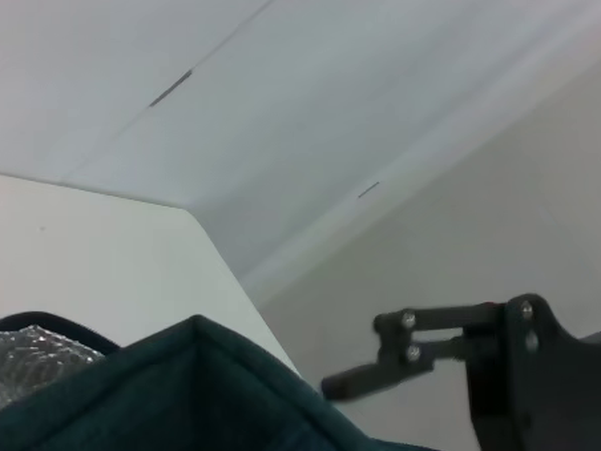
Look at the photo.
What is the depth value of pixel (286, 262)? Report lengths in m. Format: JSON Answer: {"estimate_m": 1.39}
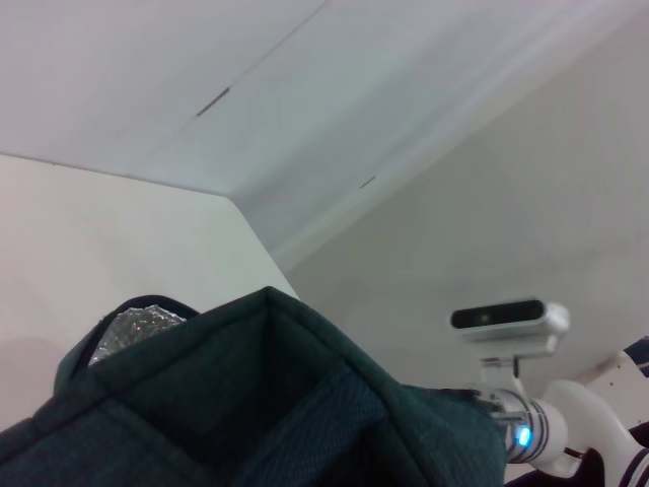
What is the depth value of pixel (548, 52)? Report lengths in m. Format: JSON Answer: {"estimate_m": 1.16}
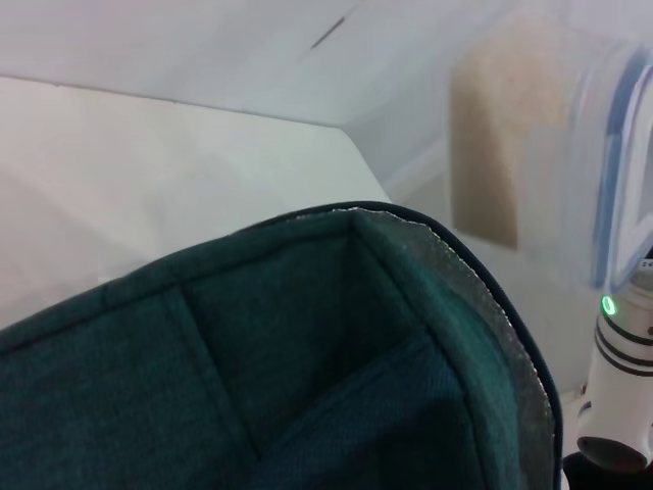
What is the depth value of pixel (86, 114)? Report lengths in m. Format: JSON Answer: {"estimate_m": 0.47}
